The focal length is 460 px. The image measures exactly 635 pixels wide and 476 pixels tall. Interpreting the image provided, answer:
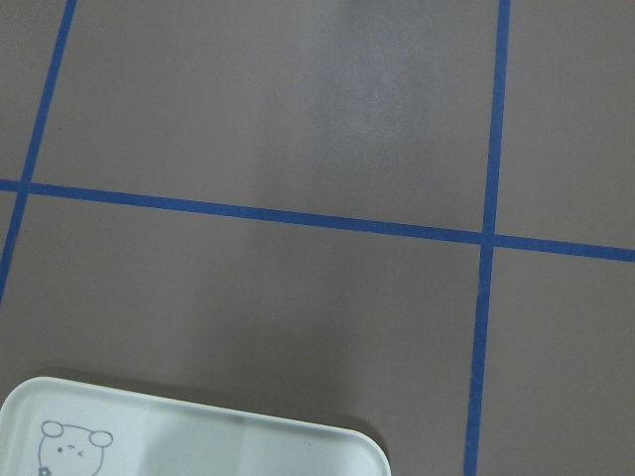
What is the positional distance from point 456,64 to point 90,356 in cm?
39.5

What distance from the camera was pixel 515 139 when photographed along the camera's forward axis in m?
0.383

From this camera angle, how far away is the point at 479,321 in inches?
14.22

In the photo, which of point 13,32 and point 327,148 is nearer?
point 327,148

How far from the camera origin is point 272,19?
1.360 ft

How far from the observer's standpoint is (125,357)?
37.3 cm

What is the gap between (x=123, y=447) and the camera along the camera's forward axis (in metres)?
0.359

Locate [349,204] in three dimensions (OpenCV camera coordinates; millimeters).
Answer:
(27, -26, 382)

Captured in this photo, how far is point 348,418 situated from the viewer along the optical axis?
35.6 cm

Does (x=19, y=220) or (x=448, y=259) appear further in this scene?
(x=19, y=220)

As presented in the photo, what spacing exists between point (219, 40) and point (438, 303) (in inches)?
11.82

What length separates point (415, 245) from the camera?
0.374 m

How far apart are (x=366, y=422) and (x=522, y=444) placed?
118 millimetres

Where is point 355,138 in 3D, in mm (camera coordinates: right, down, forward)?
(32, -84, 391)

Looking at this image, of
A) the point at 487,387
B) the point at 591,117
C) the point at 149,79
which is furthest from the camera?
the point at 149,79

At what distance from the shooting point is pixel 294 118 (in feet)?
1.303

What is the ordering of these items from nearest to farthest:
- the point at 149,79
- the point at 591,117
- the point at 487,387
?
1. the point at 487,387
2. the point at 591,117
3. the point at 149,79

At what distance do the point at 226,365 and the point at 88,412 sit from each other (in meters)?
0.115

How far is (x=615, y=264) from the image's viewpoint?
0.362 metres

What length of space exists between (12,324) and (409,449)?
340 mm

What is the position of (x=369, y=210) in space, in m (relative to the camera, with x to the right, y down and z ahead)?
(0.043, -0.021, 0.380)

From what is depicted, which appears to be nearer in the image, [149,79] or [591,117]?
[591,117]

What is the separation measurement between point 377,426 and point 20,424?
0.931 ft
